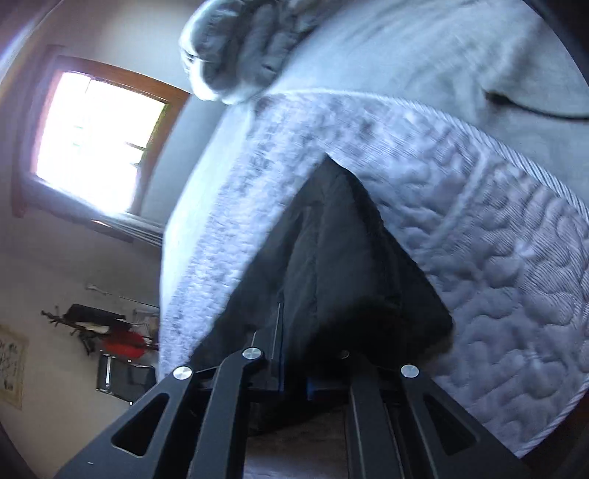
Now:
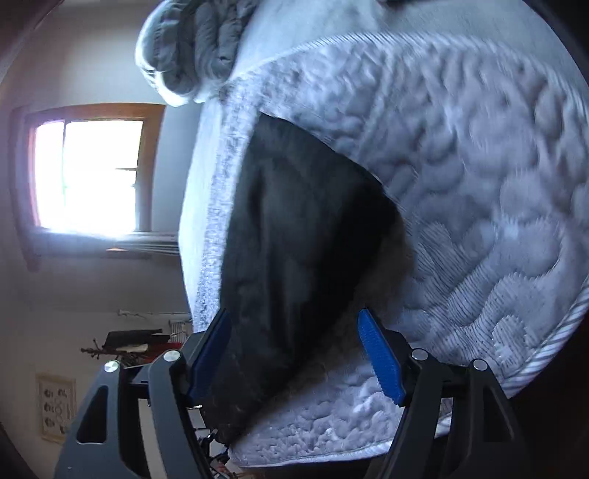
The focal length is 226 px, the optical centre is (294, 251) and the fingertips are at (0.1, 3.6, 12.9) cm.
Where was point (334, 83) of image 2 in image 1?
[418, 161]
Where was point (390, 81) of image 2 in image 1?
[476, 187]
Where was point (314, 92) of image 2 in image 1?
[391, 159]
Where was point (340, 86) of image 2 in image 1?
[424, 168]
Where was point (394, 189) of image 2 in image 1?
[452, 299]
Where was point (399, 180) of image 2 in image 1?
[459, 292]
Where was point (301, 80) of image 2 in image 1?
[372, 136]
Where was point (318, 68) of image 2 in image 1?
[400, 133]
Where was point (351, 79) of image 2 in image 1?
[438, 165]
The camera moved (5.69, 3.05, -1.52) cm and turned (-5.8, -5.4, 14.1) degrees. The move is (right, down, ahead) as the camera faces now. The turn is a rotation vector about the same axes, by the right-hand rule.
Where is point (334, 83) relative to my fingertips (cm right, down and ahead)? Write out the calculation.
Same point in image 1: (418, 161)
Lens distortion: too large to triangulate
Estimated depth ≈ 15.3 cm
Right of the camera ≈ 3.4 cm
Down from the camera ≈ -14.4 cm
From the fingertips = (right, down, depth) − fingertips = (3.4, -14.4, 15.3) − (0.1, 3.6, 12.9) = (3.3, -18.0, 2.4) cm
Between the fingers? no
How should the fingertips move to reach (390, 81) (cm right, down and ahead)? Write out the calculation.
Same point in image 1: (476, 187)
Lens distortion: too large to triangulate
Estimated depth ≈ 11.3 cm
Right of the camera ≈ 6.6 cm
Down from the camera ≈ -11.8 cm
From the fingertips = (right, down, depth) − fingertips = (6.6, -11.8, 11.3) − (0.1, 3.6, 12.9) = (6.5, -15.4, -1.6) cm
Between the fingers? no
